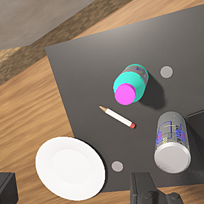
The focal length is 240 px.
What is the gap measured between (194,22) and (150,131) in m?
0.223

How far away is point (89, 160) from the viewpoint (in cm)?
54.0

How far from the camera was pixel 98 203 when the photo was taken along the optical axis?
1.917 ft

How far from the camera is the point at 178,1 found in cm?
39.9

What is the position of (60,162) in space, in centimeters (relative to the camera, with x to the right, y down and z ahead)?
(-9.5, 14.1, 56.6)

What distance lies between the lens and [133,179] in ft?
0.490

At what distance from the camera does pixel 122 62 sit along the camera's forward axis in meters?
0.456

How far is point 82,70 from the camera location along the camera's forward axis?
484 mm

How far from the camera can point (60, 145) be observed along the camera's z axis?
543 millimetres

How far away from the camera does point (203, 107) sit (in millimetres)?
443

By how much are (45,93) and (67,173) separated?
0.195 metres

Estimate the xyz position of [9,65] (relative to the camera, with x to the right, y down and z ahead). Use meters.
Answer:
(-0.530, -0.211, 1.417)

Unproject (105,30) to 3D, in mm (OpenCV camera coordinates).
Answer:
(7, -133, 446)

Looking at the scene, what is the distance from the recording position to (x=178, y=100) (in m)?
0.451
